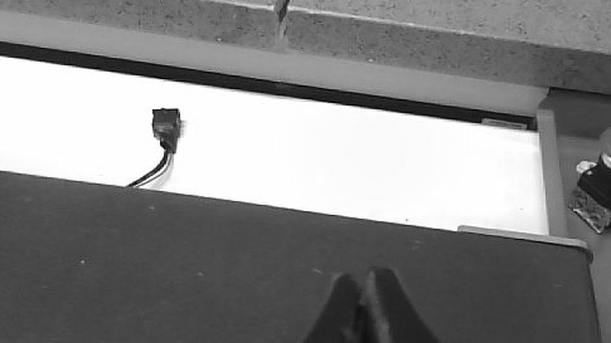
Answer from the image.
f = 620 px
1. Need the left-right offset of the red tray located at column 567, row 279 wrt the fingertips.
112mm to the right.
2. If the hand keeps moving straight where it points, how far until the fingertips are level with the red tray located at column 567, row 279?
About 207mm.
